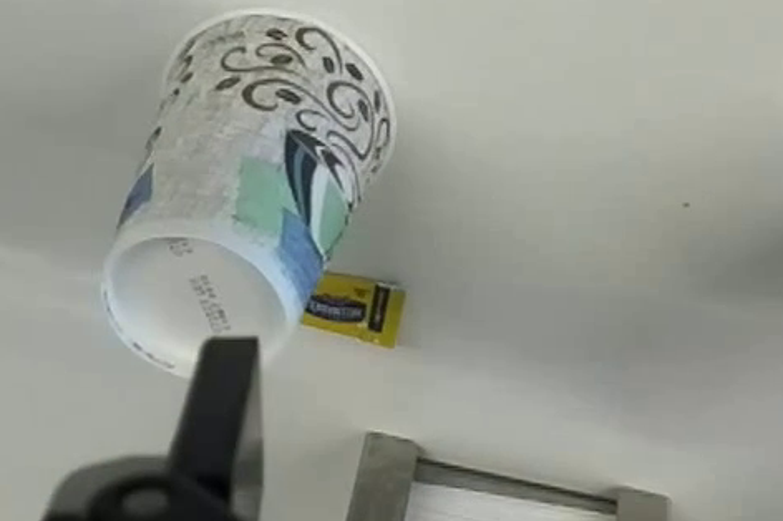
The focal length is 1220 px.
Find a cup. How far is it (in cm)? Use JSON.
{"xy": [271, 138], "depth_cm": 37.9}
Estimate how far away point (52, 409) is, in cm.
58.2
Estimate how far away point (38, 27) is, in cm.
44.7
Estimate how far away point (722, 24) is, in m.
0.399
